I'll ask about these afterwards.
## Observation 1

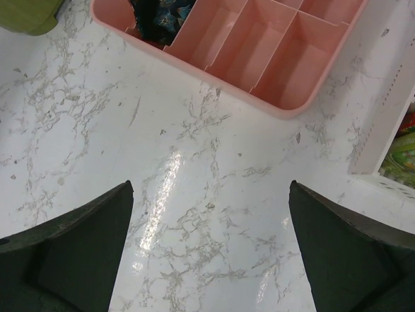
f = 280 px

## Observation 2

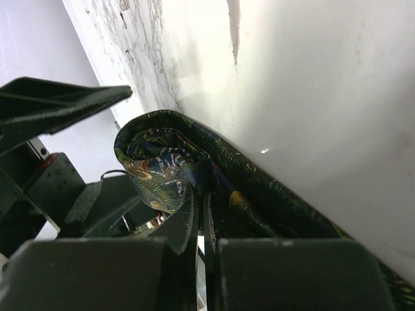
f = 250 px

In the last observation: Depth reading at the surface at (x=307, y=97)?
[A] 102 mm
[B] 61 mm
[B]
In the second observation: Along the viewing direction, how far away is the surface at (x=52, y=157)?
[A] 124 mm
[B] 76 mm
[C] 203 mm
[C]
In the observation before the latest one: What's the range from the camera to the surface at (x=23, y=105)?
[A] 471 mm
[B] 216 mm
[A]
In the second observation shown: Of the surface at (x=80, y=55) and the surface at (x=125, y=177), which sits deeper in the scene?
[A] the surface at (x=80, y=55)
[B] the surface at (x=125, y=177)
[A]
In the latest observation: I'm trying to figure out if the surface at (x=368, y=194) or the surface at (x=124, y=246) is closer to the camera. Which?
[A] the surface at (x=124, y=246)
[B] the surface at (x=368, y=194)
[A]
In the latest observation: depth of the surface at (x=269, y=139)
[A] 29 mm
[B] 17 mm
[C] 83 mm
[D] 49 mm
[C]
